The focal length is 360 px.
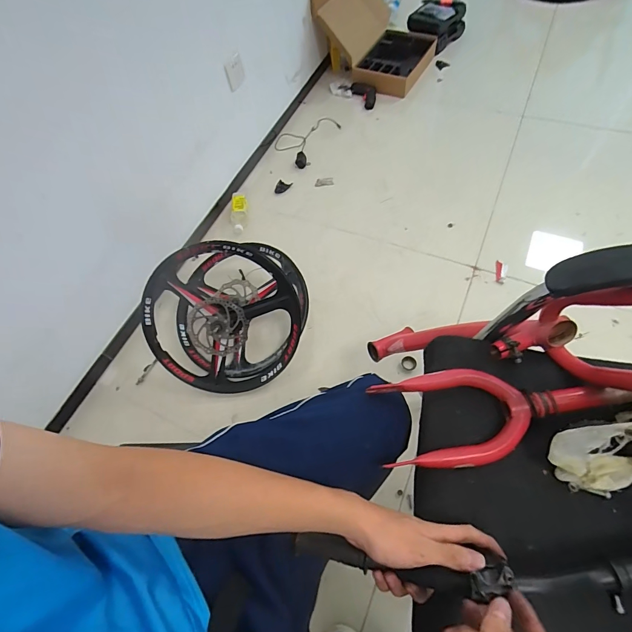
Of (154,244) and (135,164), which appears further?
(154,244)

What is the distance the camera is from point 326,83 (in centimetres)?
169.1

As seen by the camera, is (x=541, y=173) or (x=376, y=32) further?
(x=376, y=32)

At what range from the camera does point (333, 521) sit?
1.169 feet

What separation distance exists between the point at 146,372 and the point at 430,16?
1.959 metres

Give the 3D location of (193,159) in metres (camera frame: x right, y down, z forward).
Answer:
(-0.422, -0.539, 1.239)

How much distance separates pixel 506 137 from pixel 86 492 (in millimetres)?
1682

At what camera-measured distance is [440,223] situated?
1.230 m

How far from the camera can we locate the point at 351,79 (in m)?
1.649

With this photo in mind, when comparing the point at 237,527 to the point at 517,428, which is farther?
the point at 517,428

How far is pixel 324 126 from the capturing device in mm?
1564

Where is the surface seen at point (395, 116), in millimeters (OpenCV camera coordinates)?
(347, -869, 1566)

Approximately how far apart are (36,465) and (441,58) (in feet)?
7.047

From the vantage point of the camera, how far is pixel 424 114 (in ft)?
5.103

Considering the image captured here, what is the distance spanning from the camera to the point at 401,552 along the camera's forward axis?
0.344 m

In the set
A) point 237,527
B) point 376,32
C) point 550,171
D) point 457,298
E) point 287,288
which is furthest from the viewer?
point 376,32

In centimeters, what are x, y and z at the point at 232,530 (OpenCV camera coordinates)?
(-8.0, 20.5, 34.3)

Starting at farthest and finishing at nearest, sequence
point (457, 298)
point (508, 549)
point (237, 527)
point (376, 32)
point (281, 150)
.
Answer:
point (376, 32)
point (281, 150)
point (457, 298)
point (508, 549)
point (237, 527)

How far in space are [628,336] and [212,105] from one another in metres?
1.436

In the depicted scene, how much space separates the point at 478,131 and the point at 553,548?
1.521 m

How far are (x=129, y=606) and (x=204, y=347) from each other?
0.637 meters

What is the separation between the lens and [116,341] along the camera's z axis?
3.493 ft

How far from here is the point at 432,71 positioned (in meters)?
1.667
